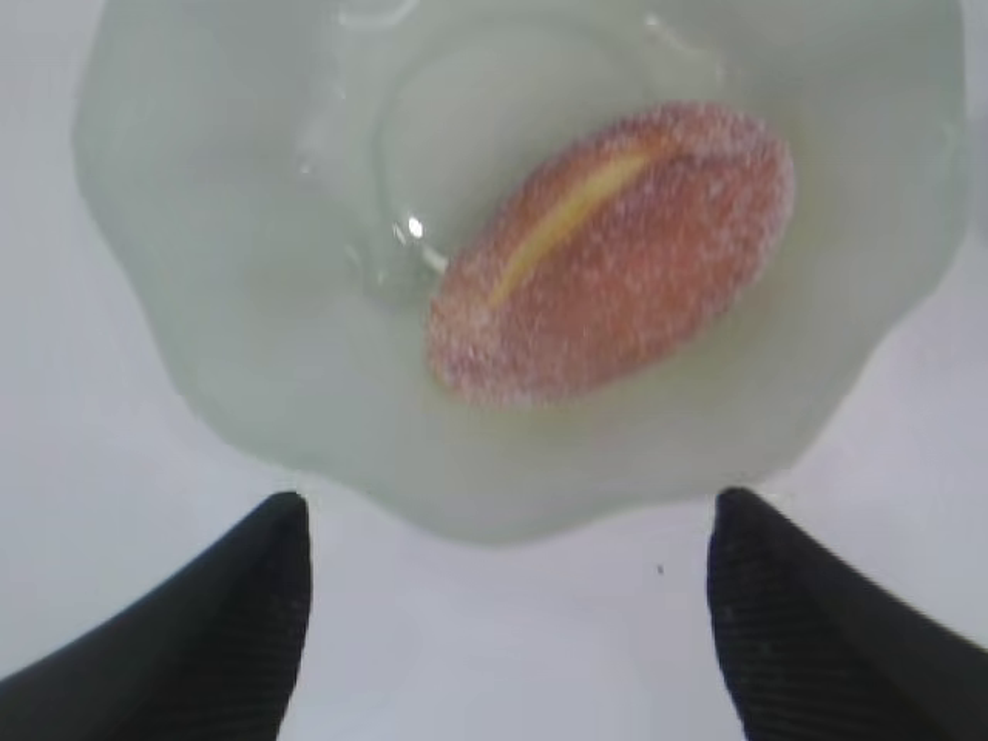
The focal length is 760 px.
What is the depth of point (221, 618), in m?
0.09
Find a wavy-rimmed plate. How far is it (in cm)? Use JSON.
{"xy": [232, 309], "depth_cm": 24.2}
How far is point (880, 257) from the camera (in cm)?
24.0
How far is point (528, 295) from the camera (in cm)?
18.6
